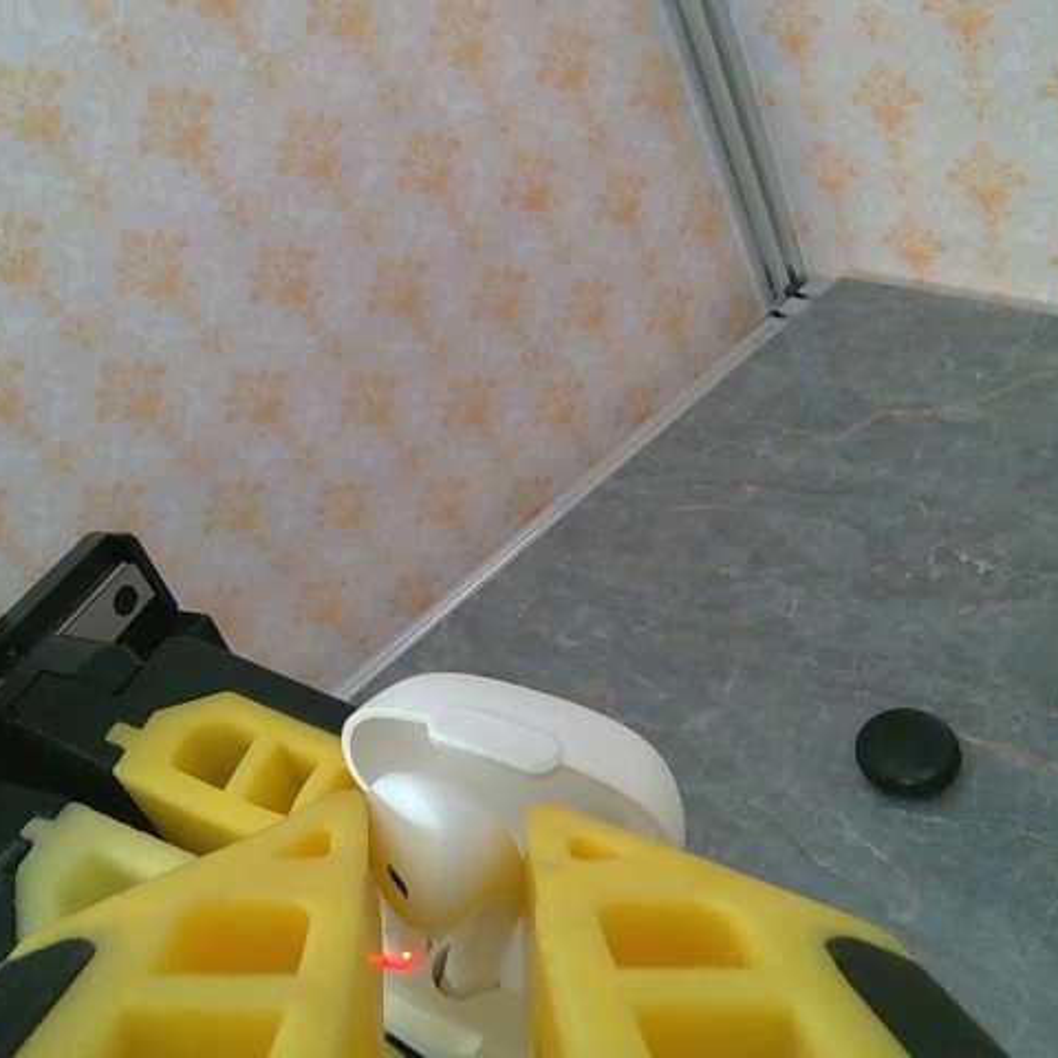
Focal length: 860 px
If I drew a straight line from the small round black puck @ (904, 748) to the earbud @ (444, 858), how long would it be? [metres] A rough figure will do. 0.44
